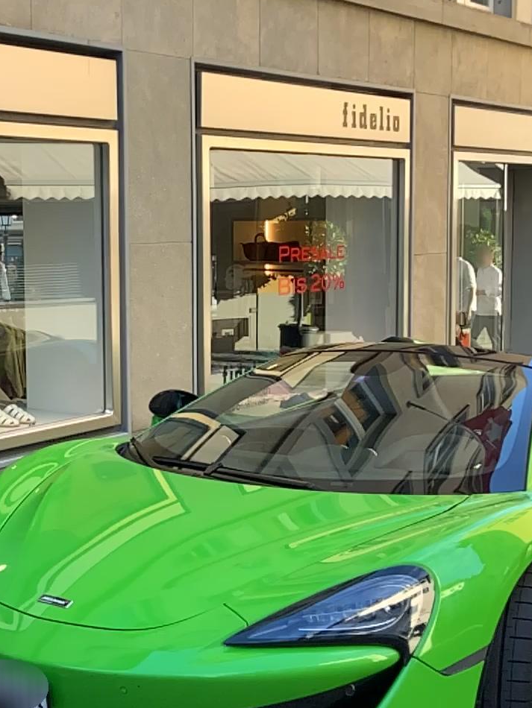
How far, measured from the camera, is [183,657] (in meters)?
2.84

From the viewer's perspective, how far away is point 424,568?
9.97 feet

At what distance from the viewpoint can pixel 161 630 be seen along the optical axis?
293cm

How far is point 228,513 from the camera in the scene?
133 inches

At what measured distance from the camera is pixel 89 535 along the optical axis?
3.39m

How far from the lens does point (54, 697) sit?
9.65ft

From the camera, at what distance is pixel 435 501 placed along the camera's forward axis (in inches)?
136
